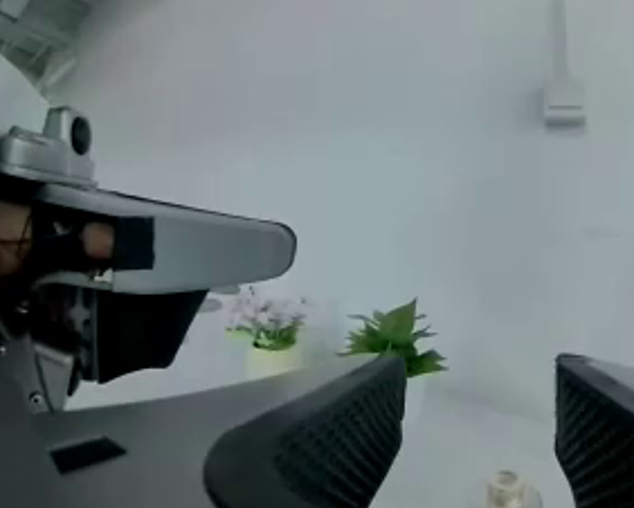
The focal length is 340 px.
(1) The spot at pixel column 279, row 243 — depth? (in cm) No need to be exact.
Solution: 17
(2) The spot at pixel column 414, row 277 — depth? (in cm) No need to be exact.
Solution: 70
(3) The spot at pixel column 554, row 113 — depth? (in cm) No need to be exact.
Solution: 48
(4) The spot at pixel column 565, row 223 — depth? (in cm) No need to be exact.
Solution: 51
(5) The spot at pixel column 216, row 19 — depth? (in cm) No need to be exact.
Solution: 119
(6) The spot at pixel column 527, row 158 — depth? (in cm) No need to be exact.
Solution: 55
